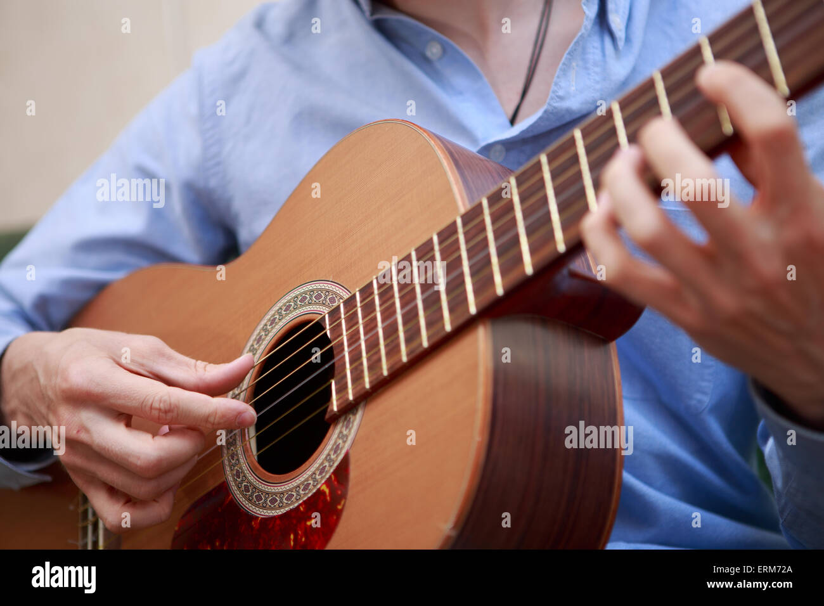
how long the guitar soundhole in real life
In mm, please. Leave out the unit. 93
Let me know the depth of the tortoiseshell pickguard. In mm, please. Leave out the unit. 538
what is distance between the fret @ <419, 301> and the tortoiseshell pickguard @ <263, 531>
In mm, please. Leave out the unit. 169
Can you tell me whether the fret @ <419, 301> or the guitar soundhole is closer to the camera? fret
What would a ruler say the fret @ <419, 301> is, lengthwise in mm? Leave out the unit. 51
